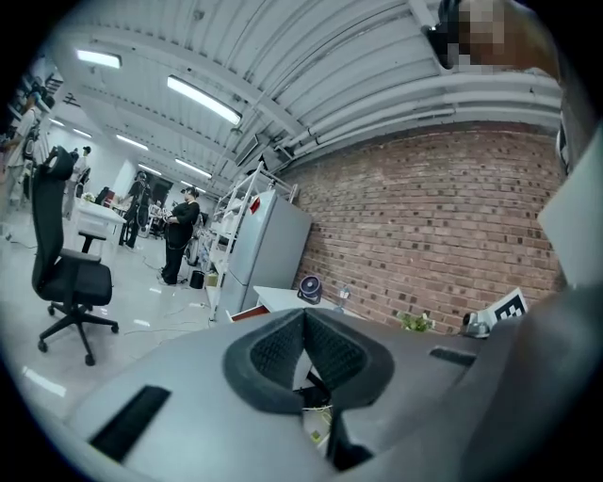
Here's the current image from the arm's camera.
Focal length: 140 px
Find the distance between the grey cabinet at (x=268, y=249) and the spot at (x=247, y=312). [metres] Roughly is fine.
0.5
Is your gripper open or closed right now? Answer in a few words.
Partly open, with tips together
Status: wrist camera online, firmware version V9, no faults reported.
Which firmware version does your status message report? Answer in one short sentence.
The status message reports firmware version V9.
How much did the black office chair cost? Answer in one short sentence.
I can't tell the chair's price from this photo.
What's the z-distance of the grey cabinet at (x=268, y=249) from the camera, in metres? Roughly is fine.
1.2
Compute the norm of the vector from pixel (x=317, y=114) to pixel (x=247, y=115). [metres] Roughly is fine.
1.1
Is the spot at (x=247, y=312) nearer to the camera than pixel (x=236, y=168), or the other way round?
spot at (x=247, y=312)
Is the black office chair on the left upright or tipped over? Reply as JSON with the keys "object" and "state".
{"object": "black office chair", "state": "upright"}
